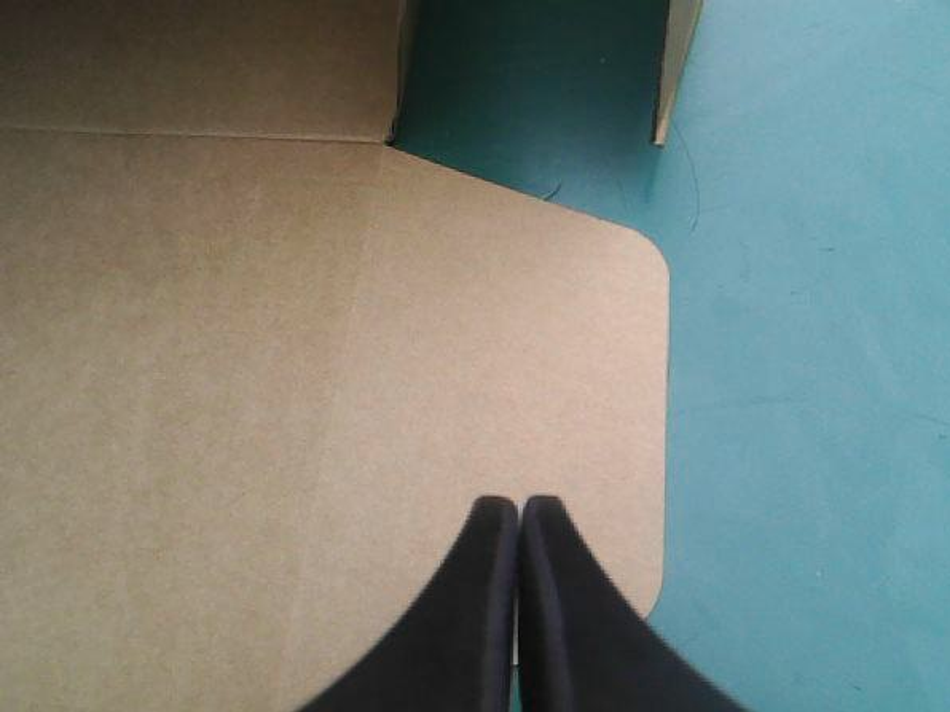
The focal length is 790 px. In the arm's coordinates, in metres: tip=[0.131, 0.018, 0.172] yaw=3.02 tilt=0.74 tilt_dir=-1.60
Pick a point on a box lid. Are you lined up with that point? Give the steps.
Box lid: pixel (238, 351)
Going straight down, the gripper lands at: (540, 595)
Offset right in the image ≈ -0.093 m
Offset up in the image ≈ 0.071 m
Image right, in the arm's axes = (cos(yaw), sin(yaw)) = (cos(3.02), sin(3.02)) = (-0.993, 0.121)
Image up, in the arm's axes = (-sin(yaw), cos(yaw)) = (-0.121, -0.993)
Move = offset right × image right + offset up × image up = -0.093 × (-0.993, 0.121) + 0.071 × (-0.121, -0.993) = (0.084, -0.082) m
Target = tip + move = (0.131, 0.018) + (0.084, -0.082) = (0.215, -0.064) m
Distance to move = √(0.084² + (-0.082)²) = 0.117 m
Lined up (within 0.02 m)? 0.117 ≥ 0.02, so no
